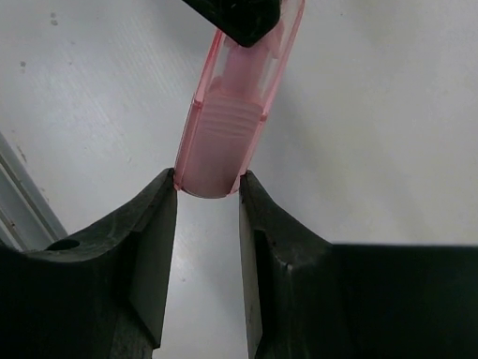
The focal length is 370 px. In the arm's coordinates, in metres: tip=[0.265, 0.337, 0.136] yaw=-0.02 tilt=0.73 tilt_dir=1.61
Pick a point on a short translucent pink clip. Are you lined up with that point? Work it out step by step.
Short translucent pink clip: pixel (237, 87)
Going straight down, the gripper lands at: (207, 178)
Error right in the picture ~ 0.013 m
Error up in the picture ~ 0.037 m
Picture right, in the arm's axes = (cos(yaw), sin(yaw)) = (cos(-0.02), sin(-0.02)) = (1.000, -0.020)
Picture up, in the arm's axes = (-sin(yaw), cos(yaw)) = (0.020, 1.000)
Move = error right * picture right + error up * picture up = 0.013 * (1.000, -0.020) + 0.037 * (0.020, 1.000) = (0.014, 0.037) m
New position = tip + move = (0.265, 0.337) + (0.014, 0.037) = (0.279, 0.374) m
Distance to move = sqrt(0.014**2 + 0.037**2) = 0.040 m
Lined up (within 0.02 m)? 0.040 >= 0.02, so no
